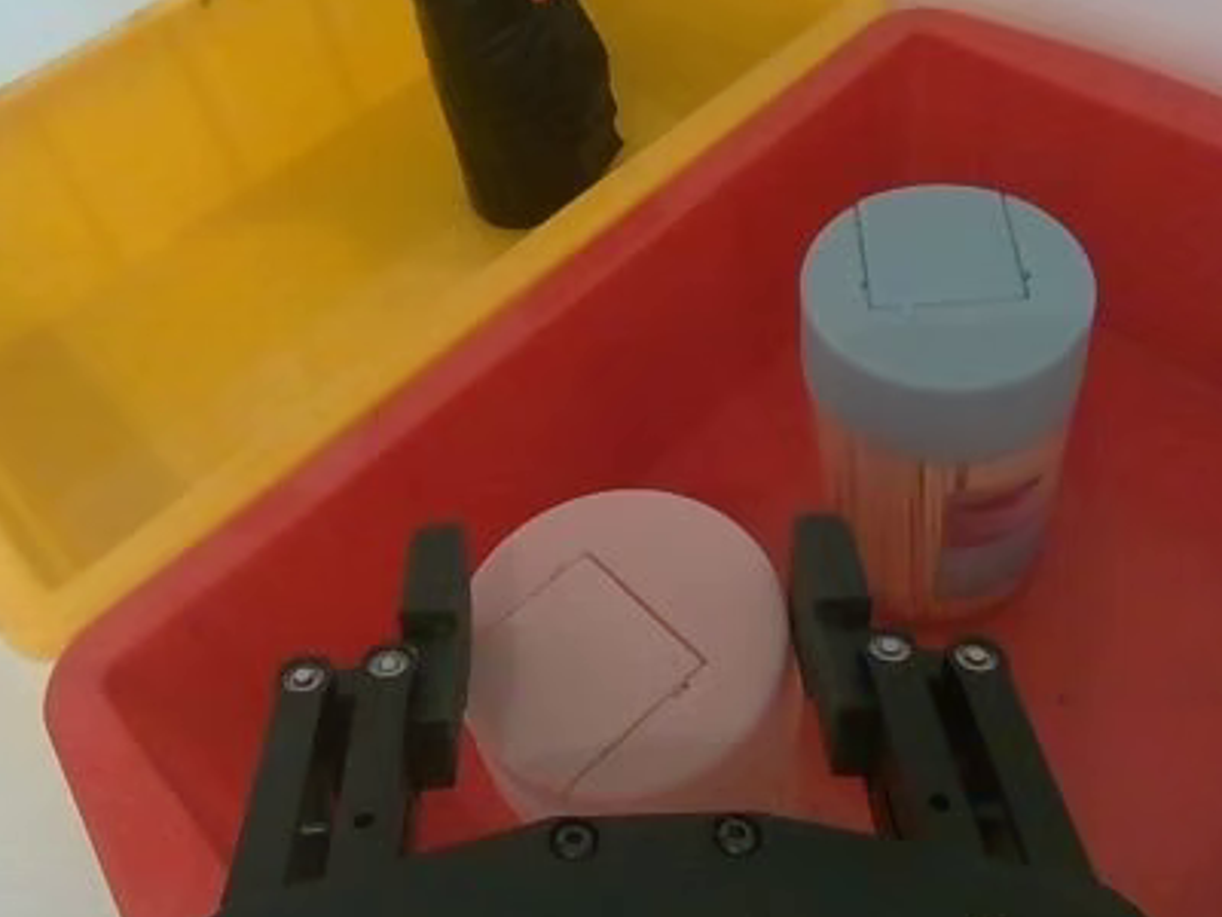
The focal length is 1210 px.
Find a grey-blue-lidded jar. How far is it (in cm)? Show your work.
Position in the image: (945, 294)
Edges: (814, 401), (1073, 401)
Size in the image = 1073 - 814 = 259 px
Real size ≈ 4.3 cm
Distance = focal length · real size / size in the image = 1210 · 4.3 / 259 = 20.1 cm
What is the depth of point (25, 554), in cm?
22.2
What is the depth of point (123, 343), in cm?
35.5
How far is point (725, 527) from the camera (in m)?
0.179
